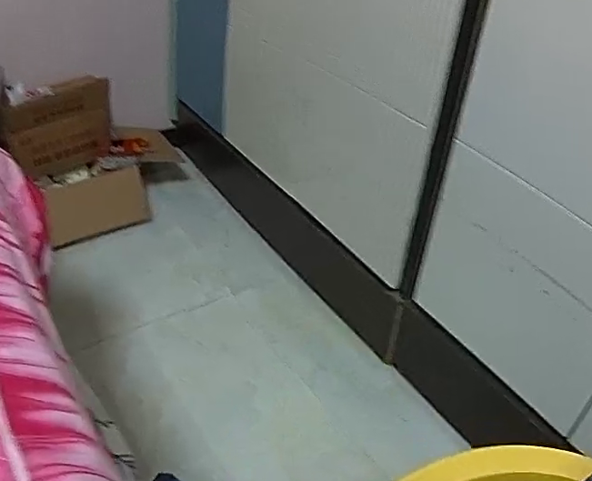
Question: Point (245, 61) is how far from the camera in centimeters?
Answer: Roughly 128.3 centimeters.

Question: Give the depth of point (130, 355) relative to the camera. Use centimeters.
Answer: That's 109.5 centimeters.

Question: how far is it point (400, 205) to point (375, 233)
Use centimeters.
Answer: It comes to 10.2 centimeters.

